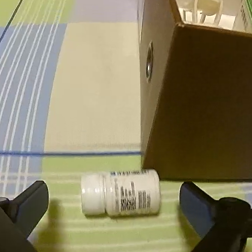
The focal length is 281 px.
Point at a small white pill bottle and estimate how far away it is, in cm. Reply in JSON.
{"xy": [121, 193], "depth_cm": 16.0}
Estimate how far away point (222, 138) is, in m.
0.150
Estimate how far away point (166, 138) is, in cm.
15.3
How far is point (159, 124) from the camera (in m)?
0.144
